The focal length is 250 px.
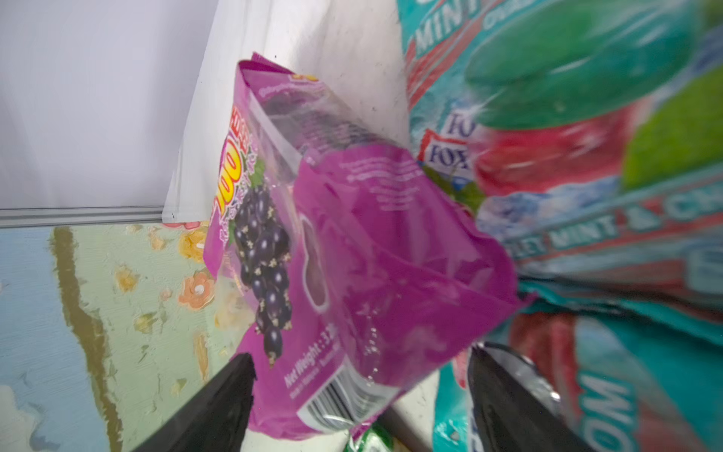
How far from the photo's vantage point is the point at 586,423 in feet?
0.231

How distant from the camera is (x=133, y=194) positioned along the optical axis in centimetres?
60.9

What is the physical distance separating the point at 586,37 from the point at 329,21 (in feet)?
0.534

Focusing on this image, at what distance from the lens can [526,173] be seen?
0.082 metres

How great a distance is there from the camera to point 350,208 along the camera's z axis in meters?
0.077

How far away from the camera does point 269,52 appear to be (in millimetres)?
239

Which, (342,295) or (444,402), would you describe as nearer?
(342,295)

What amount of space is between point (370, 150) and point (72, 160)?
0.657 metres

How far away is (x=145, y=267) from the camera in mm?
232

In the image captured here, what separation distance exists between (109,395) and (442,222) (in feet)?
0.867

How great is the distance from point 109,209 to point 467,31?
84.0 cm

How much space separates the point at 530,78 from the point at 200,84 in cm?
44.2

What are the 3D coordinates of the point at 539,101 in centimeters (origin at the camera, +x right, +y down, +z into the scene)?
(5.5, -3.3, 7.5)

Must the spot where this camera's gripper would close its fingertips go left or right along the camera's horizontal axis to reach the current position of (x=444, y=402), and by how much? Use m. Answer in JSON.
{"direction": "right", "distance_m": 0.040}

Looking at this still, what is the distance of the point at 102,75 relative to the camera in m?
0.365

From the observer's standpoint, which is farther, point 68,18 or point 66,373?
point 68,18

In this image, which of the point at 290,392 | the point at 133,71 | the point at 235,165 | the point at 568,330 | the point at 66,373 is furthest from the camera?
the point at 133,71

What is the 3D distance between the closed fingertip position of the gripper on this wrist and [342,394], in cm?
1.2

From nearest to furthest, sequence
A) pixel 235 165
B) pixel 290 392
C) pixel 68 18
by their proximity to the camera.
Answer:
pixel 290 392, pixel 235 165, pixel 68 18

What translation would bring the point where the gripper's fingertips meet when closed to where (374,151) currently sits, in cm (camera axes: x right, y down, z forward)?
(0.6, -7.5, 0.2)

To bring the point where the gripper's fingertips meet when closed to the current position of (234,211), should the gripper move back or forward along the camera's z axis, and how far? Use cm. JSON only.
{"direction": "forward", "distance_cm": 5.5}

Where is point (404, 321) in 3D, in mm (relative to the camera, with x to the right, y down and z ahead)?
(14, 27, 74)

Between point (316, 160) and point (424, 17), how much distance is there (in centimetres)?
7.3

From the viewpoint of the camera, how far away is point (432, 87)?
0.347 feet

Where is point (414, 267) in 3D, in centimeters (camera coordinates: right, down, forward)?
(1.6, 1.2, 6.9)

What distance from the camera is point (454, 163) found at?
4.04 inches
